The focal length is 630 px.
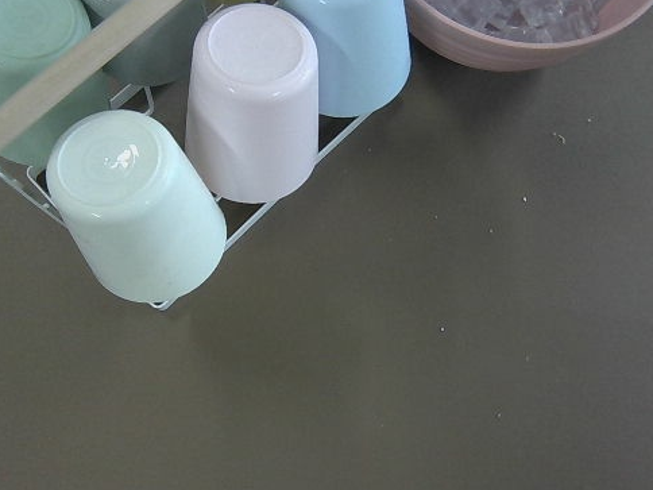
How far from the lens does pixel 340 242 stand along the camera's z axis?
1.414 ft

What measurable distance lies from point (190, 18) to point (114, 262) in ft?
0.444

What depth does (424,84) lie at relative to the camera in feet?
1.511

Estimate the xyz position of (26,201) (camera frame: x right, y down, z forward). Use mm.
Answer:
(-204, -29, 424)

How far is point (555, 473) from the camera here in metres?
0.406

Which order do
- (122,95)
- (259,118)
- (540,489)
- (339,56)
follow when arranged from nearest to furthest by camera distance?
(259,118) → (339,56) → (540,489) → (122,95)

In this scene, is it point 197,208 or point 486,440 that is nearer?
point 197,208

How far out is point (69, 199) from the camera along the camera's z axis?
0.261 m

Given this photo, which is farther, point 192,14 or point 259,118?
point 192,14

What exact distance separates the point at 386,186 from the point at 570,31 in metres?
0.158

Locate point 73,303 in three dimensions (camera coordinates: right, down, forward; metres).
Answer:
(-0.166, 0.038, 0.411)

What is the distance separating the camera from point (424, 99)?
45.8 cm

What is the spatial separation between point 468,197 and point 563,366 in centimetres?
13.0

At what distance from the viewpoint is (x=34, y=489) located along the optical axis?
385mm

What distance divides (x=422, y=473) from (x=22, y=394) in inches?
10.24

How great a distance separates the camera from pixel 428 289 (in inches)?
16.83

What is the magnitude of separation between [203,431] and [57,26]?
25.0 centimetres

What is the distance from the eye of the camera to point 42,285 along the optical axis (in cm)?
41.2

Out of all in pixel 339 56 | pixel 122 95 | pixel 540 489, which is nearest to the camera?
pixel 339 56

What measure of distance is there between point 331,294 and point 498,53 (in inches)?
7.28

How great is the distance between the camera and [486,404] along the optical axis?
41.3 cm

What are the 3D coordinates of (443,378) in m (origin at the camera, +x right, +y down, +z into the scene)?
(0.077, 0.088, 0.415)

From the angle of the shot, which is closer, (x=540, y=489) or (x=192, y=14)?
(x=192, y=14)
